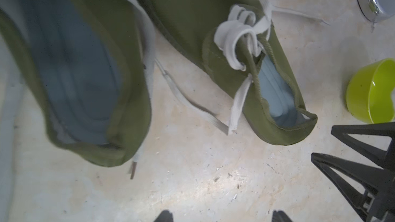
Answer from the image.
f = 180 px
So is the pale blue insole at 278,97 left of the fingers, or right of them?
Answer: right
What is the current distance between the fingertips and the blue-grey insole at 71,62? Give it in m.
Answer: 0.154 m
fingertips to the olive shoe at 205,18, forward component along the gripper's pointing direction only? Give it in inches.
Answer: 4.7 in
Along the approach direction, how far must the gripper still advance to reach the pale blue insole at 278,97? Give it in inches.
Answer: 5.4 in
